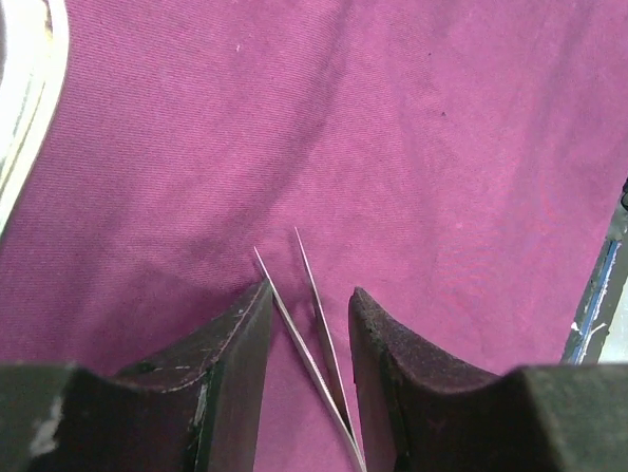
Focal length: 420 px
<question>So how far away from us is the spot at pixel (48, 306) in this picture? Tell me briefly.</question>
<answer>The distance from the camera to the spot at pixel (48, 306) is 11.0 cm.</answer>
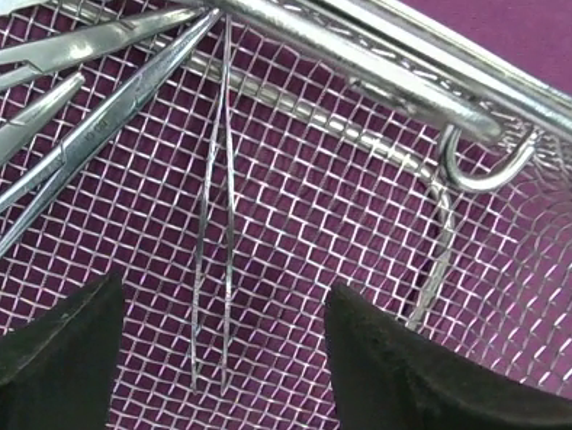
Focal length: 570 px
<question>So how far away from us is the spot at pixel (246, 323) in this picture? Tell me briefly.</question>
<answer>The distance from the camera to the spot at pixel (246, 323) is 16.8 cm.</answer>
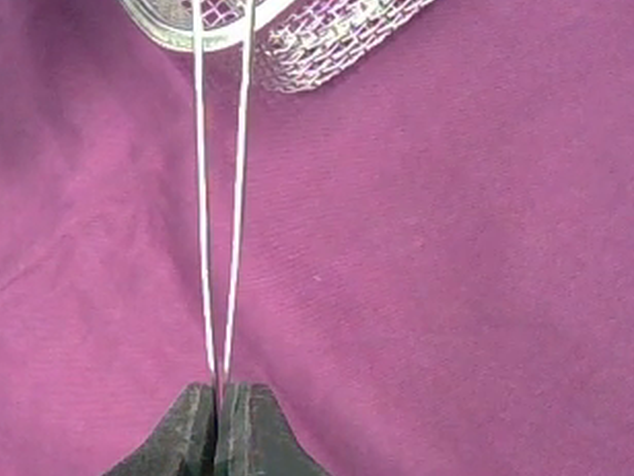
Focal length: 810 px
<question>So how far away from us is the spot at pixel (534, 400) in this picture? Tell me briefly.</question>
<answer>The distance from the camera to the spot at pixel (534, 400) is 23.3 cm.</answer>
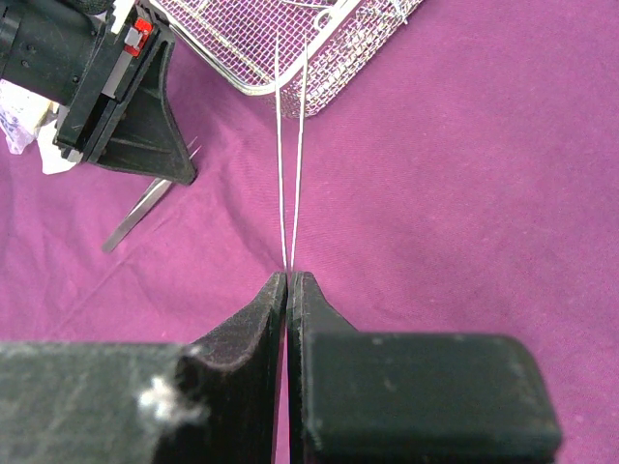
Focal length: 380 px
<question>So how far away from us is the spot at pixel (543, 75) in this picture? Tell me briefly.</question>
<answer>The distance from the camera to the spot at pixel (543, 75) is 23.6 cm.</answer>
